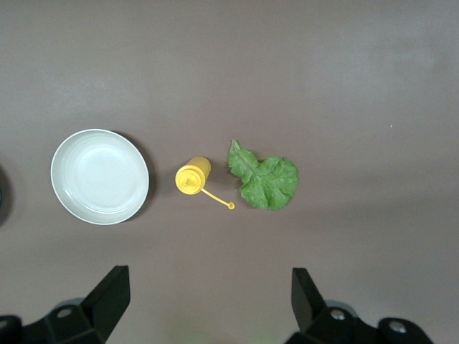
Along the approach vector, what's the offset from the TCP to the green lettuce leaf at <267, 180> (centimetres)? Around 40.2 centimetres forward.
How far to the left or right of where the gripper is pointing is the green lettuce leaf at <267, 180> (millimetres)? My estimate is 87 millimetres to the right.
